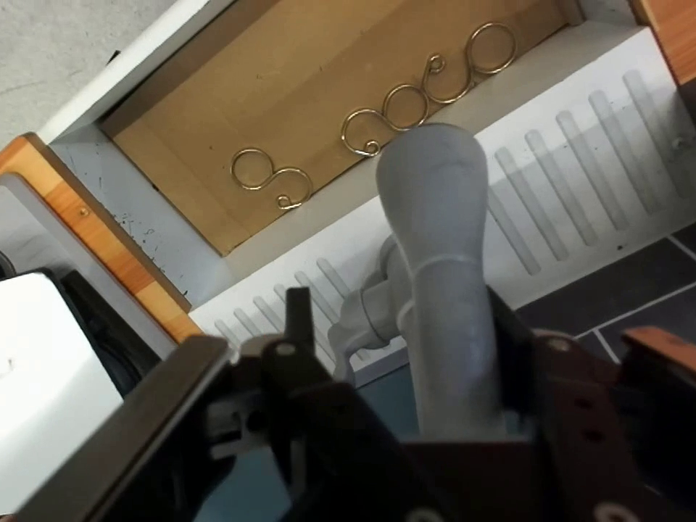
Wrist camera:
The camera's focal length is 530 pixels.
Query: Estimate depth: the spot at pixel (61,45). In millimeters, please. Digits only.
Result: 825
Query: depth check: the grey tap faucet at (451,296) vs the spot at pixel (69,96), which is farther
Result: spot at pixel (69,96)
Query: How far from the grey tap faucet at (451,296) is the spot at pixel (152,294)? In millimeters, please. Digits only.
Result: 269
